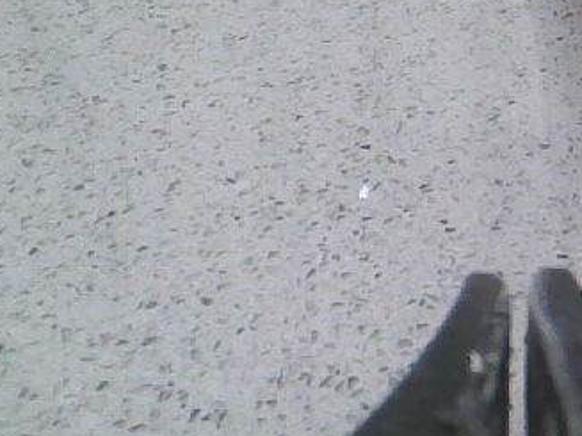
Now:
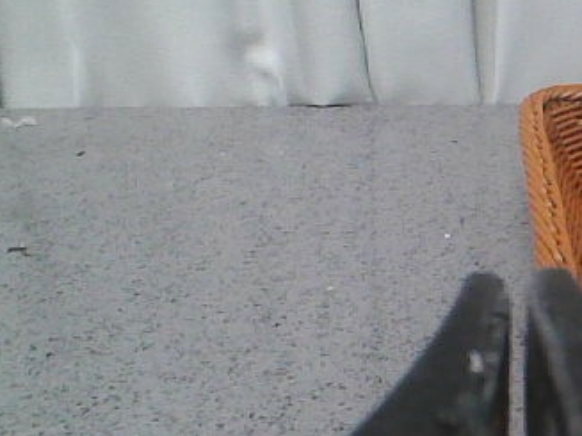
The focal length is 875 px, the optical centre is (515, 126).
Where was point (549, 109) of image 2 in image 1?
out of view
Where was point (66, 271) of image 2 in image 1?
out of view
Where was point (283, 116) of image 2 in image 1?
out of view
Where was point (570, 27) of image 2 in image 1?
out of view
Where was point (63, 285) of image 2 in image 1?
out of view
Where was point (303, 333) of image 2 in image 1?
out of view
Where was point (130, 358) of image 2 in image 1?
out of view
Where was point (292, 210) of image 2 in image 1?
out of view
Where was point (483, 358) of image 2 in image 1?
on the gripper
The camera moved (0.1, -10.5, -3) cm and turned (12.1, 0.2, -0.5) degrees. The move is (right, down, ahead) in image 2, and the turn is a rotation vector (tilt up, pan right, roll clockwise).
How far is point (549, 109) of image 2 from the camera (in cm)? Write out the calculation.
Match in image 1: out of view, so can't triangulate
Depth ≈ 49.2 cm
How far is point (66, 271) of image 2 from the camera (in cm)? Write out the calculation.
Match in image 1: out of view, so can't triangulate
Depth ≈ 45.3 cm
